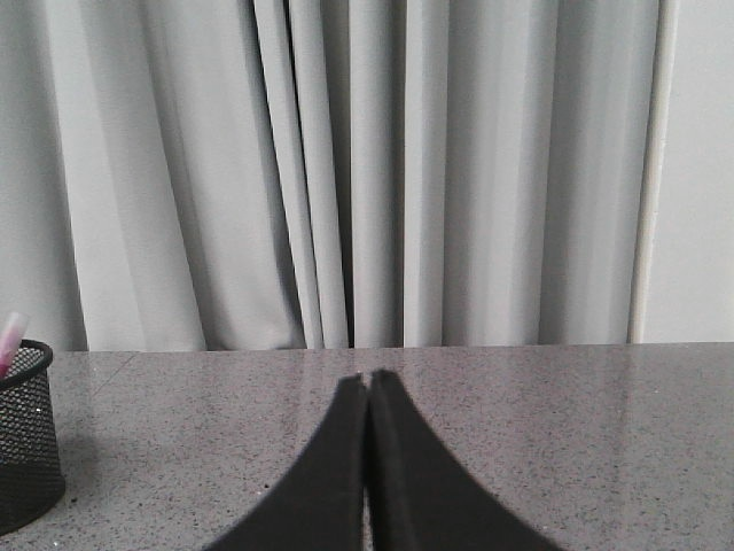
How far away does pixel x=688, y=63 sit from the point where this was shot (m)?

0.574 m.

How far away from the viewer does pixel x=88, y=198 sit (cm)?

59.6 cm.

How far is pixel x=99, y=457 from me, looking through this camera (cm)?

42.7 cm.

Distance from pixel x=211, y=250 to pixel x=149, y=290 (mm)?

81 mm.

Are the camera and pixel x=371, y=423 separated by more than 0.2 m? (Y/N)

N.

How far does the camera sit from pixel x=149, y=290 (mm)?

617 mm.

